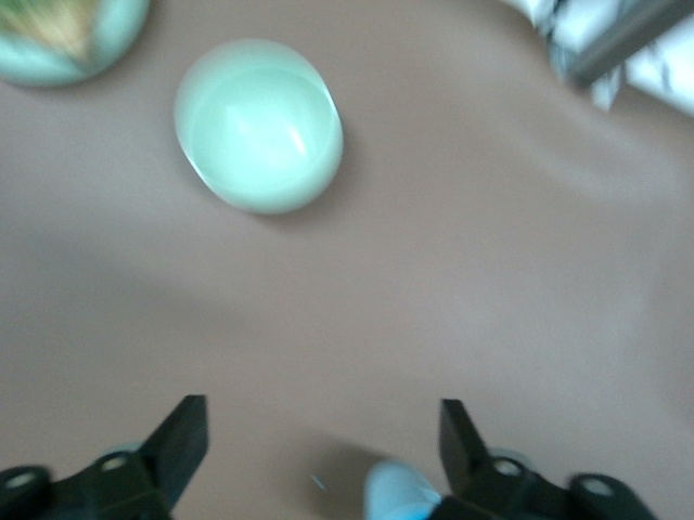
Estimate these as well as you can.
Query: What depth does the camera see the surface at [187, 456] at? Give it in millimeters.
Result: Around 134 mm
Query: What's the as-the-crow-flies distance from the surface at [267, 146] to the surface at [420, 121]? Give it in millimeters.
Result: Around 156 mm
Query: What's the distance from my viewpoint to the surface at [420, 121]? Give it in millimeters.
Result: Around 426 mm
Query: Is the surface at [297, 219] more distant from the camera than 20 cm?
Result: Yes
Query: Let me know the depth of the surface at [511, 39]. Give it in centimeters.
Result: Around 43.6 cm
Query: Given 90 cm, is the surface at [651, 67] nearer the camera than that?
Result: Yes
